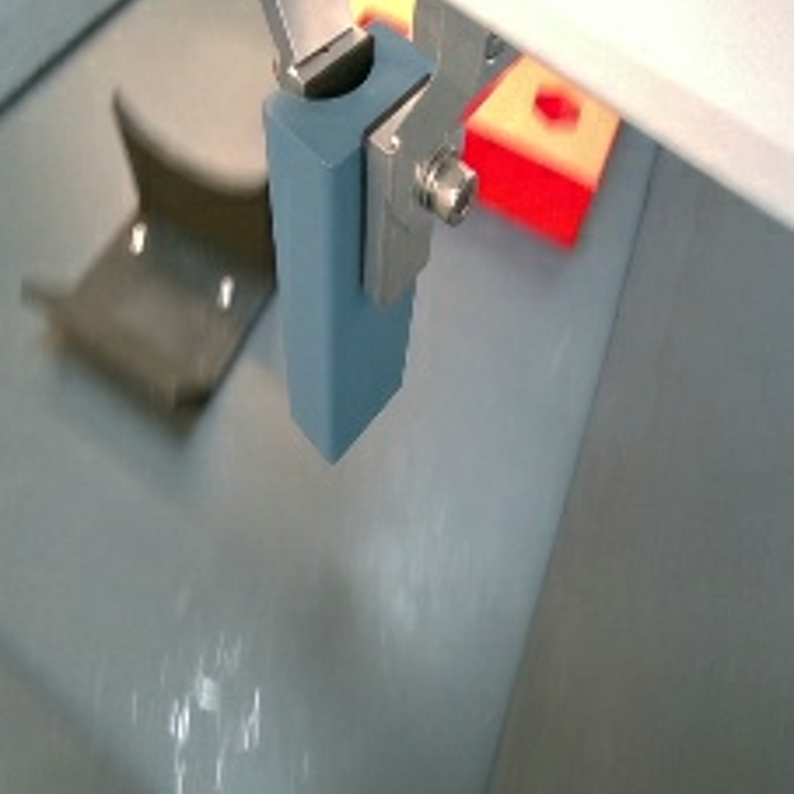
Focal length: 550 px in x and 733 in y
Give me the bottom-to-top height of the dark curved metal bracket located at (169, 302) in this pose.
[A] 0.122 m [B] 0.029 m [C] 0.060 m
[C]
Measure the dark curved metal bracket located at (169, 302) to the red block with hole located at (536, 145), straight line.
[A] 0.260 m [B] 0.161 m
[A]
